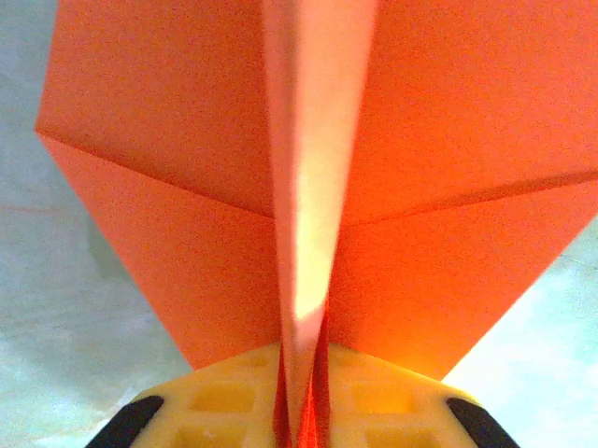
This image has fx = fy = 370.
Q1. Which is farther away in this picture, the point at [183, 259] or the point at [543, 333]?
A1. the point at [543, 333]

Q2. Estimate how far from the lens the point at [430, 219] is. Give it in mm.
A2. 76 mm.

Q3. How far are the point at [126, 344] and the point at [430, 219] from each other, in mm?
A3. It's about 76 mm.

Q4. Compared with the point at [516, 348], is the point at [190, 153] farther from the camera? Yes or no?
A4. No.

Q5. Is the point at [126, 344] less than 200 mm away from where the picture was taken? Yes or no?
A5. Yes.

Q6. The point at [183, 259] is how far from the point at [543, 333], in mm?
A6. They're about 98 mm apart.

